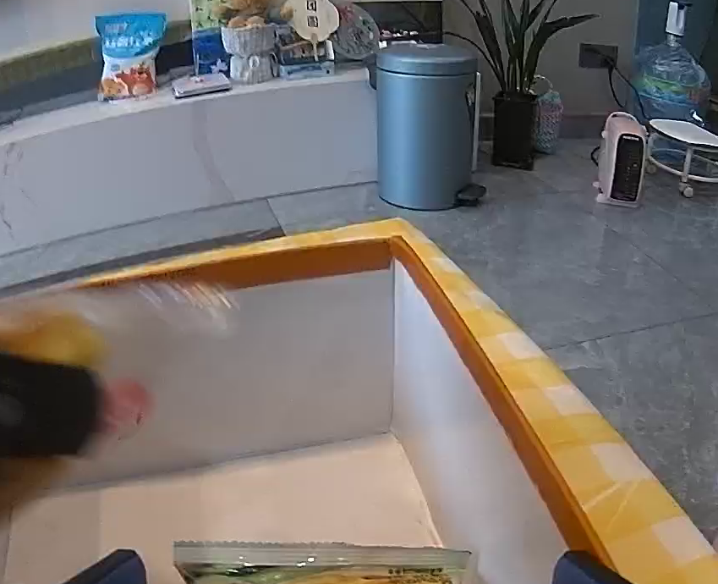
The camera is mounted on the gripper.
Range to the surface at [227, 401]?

The depth of the surface at [227, 401] is 283 millimetres.

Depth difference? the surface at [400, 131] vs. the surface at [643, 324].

Taking the surface at [643, 324] as the reference, the surface at [400, 131] is farther away by 372 millimetres.

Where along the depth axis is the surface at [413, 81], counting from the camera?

The range from the camera to the surface at [413, 81] is 1471 millimetres.

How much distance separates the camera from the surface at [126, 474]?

Seen from the camera, the surface at [126, 474] lies at a depth of 286 millimetres.

